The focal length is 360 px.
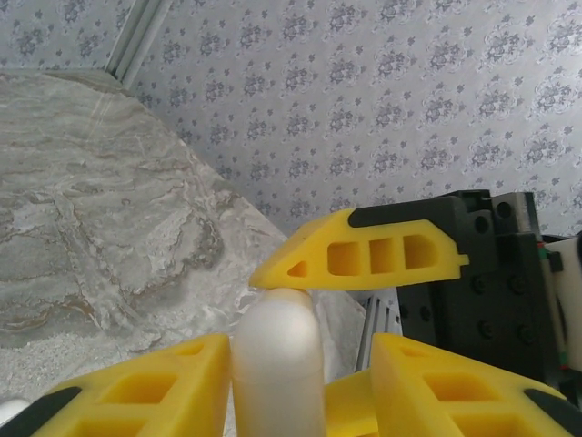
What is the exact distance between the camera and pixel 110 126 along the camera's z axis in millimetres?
586

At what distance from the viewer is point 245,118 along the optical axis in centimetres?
71.8

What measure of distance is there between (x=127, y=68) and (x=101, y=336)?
1.941ft

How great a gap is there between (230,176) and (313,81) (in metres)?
0.264

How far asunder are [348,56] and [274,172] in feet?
0.857

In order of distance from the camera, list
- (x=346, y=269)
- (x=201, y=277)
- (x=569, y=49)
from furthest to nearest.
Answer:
(x=569, y=49) → (x=201, y=277) → (x=346, y=269)

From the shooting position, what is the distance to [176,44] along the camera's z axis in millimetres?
702

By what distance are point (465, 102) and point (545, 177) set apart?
193mm

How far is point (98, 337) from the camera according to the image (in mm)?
356

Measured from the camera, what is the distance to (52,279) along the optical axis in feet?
1.195

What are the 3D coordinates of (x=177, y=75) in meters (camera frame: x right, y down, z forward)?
(-0.228, -0.293, 0.726)

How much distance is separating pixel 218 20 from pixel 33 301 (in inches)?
22.29

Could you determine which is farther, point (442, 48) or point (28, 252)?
point (442, 48)

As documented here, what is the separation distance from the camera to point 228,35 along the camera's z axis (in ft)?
2.190

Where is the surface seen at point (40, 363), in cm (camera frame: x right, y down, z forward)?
(-21.8, 12.7, 31.0)

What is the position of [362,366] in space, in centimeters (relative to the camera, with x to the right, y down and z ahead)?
(12.3, 24.7, 59.6)

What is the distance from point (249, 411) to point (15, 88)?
617 mm

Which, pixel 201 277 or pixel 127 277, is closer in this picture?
pixel 127 277

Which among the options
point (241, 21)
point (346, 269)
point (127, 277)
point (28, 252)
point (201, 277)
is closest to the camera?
point (346, 269)

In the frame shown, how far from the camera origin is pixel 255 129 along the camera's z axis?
72.1 cm

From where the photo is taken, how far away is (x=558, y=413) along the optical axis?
57 millimetres

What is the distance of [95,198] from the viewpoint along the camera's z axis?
46.9 cm

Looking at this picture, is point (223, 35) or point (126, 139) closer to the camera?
point (126, 139)
